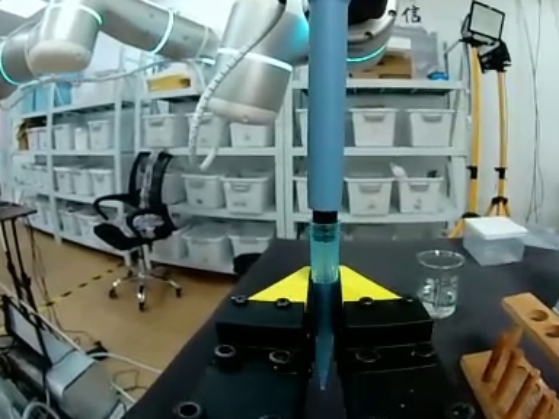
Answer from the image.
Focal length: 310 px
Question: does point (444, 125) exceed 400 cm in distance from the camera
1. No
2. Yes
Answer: 1. No

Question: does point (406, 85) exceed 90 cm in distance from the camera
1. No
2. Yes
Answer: 2. Yes

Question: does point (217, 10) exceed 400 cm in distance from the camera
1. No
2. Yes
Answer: 1. No

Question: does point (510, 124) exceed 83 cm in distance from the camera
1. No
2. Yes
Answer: 2. Yes

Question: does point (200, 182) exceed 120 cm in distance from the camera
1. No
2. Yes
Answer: 2. Yes

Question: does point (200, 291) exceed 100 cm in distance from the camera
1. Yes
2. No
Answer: 1. Yes

